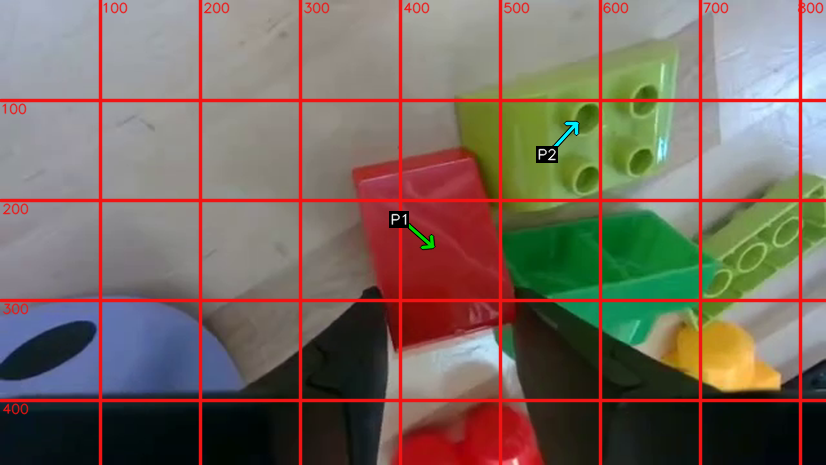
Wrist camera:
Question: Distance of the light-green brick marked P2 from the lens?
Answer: 10.0 centimeters

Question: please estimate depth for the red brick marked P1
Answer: 10.0 centimeters

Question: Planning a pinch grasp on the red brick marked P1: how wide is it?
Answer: 3.1 centimeters

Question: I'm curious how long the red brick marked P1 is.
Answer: 4.5 centimeters

